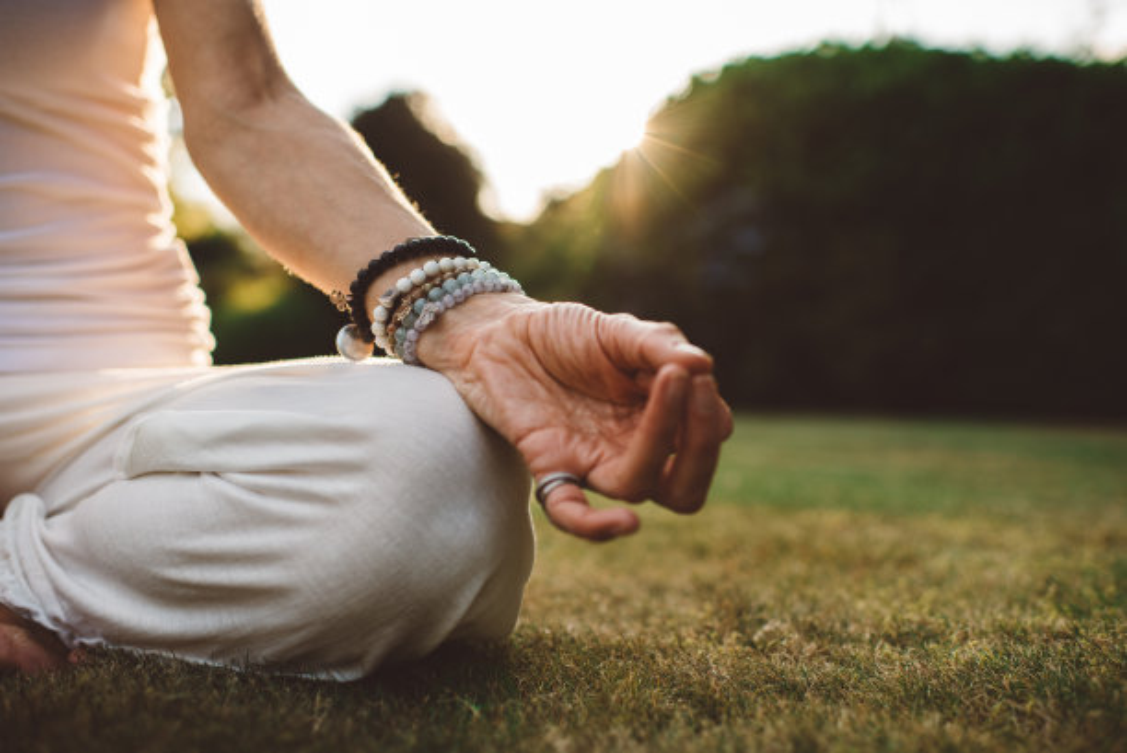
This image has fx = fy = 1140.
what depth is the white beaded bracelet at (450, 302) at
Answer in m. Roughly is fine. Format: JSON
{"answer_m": 0.52}

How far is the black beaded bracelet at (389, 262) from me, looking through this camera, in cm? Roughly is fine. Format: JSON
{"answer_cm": 53}

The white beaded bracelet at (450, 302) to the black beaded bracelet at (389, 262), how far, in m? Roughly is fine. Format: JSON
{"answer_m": 0.04}

